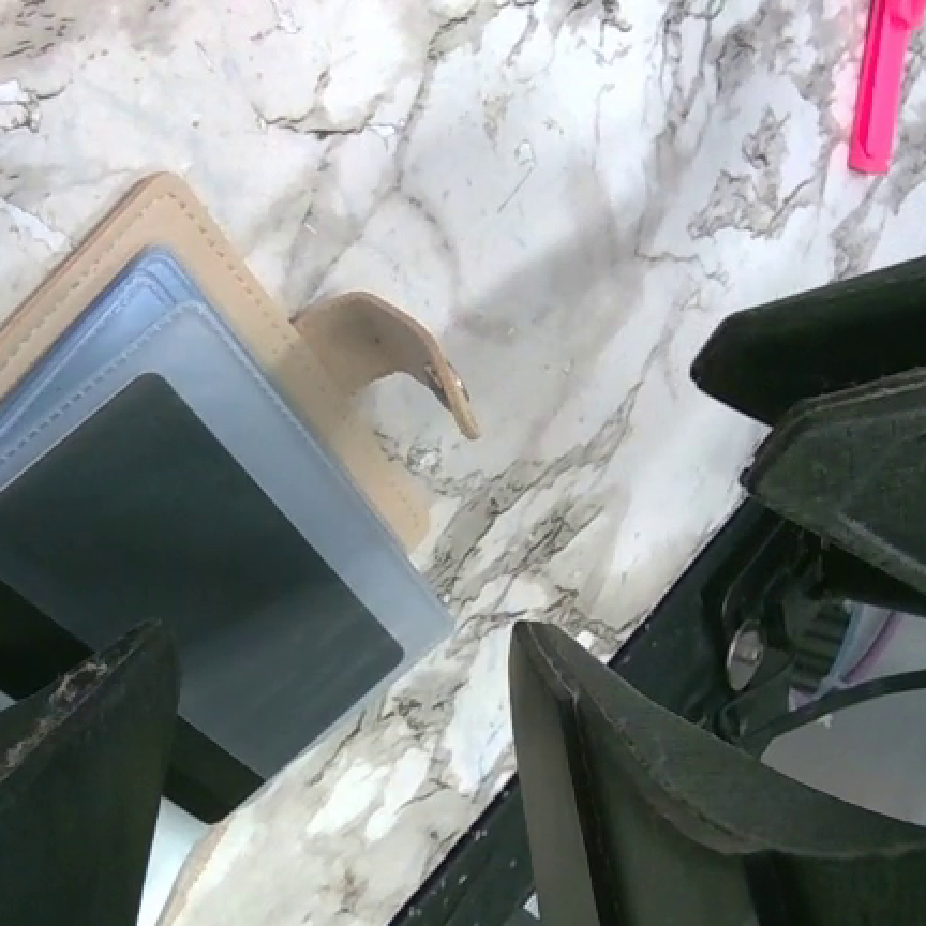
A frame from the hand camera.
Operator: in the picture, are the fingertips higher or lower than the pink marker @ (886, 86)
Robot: The fingertips are lower in the picture.
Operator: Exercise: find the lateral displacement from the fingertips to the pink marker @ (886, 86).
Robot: Should be 210 millimetres right.
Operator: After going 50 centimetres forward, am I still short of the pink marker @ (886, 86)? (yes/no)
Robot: no
